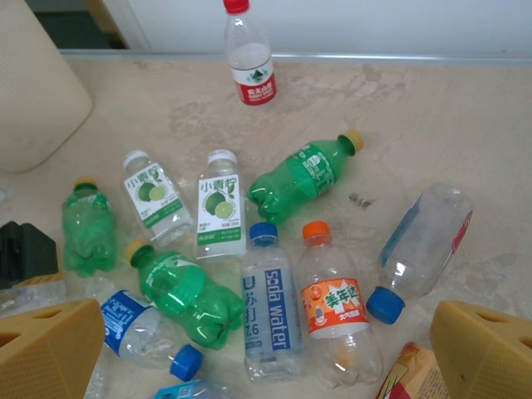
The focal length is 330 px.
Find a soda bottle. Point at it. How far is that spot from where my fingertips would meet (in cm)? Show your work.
Where the fingertips would meet: pixel (266, 315), depth: about 9.4 cm
Soda bottle: pixel (344, 348), depth: about 28.1 cm
Ahead = object depth - fingertip depth = 28.1 - 9.4 = 18.7 cm
Right of the fingertips: about 6.9 cm
Down from the fingertips: about 9.7 cm
Distance = sqrt(ahead^2 + right^2 + down^2) = sqrt(18.7^2 + 6.9^2 + 9.7^2) = 22.2 cm
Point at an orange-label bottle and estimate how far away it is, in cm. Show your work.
Position in the image: (333, 302)
Opposite edges: (304, 310), (360, 298)
Size in pixels = sqrt((360 - 304)^2 + (310 - 298)^2) = 57 px
True size: about 5.3 cm
Distance from the camera = focal length * true size / size in pixels = 330 * 5.3 / 57 = 30.7 cm
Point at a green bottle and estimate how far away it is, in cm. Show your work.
Position in the image: (309, 172)
Opposite edges: (258, 208), (359, 135)
Size in pixels = sqrt((359 - 258)^2 + (208 - 135)^2) = 125 px
True size: about 15.8 cm
Distance from the camera = focal length * true size / size in pixels = 330 * 15.8 / 125 = 41.7 cm
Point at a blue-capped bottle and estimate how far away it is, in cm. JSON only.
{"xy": [272, 327], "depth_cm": 29.5}
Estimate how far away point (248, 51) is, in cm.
44.2
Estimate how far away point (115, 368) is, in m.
0.355
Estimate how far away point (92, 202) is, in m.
0.426
